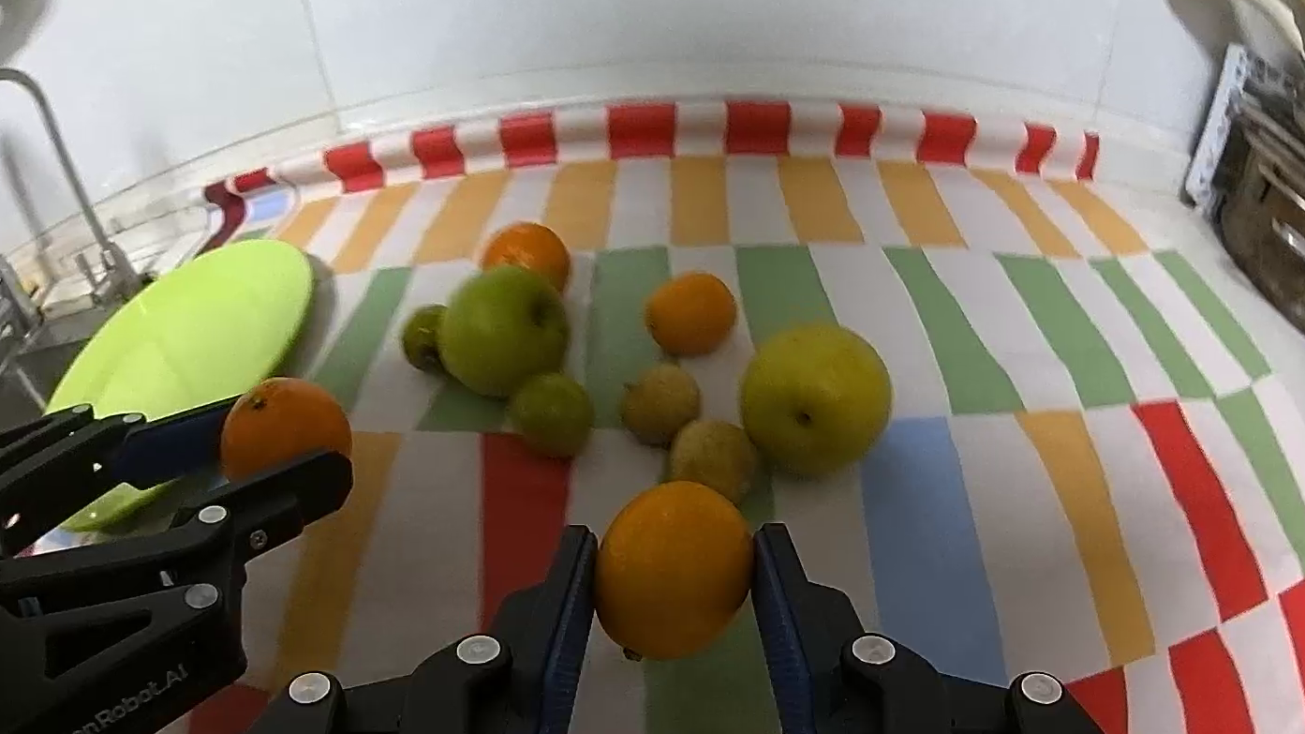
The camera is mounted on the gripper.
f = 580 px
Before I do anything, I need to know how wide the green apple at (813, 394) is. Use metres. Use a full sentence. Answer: The true width of the green apple at (813, 394) is 0.047m.
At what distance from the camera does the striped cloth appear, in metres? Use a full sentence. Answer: The striped cloth lies at roughly 0.177m from the camera.
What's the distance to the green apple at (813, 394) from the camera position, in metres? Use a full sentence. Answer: From where the picture was taken, the green apple at (813, 394) is about 0.166m away.
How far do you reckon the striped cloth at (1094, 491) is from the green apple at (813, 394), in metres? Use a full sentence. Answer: Going straight from the striped cloth at (1094, 491) to the green apple at (813, 394) covers 0.128m.
